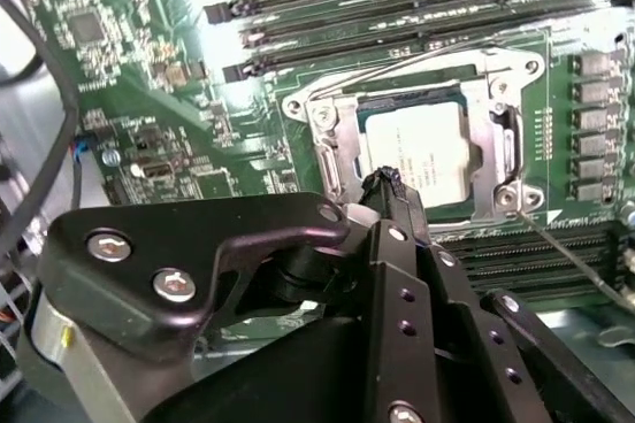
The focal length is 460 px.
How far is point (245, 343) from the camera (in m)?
0.251
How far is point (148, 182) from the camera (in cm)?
21.0
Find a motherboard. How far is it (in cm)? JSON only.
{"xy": [552, 91], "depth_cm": 17.9}
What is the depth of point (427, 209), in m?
0.202
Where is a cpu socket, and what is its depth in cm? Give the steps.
Pixel: (450, 132)
Endpoints: (311, 133), (522, 136)
Apparent span = √((522 - 311)² + (136 - 133)²) = 211 px
Actual span ≈ 8.5 cm
Distance from the camera = focal length × actual span / apparent span = 460 × 8.5 / 211 = 18.5 cm
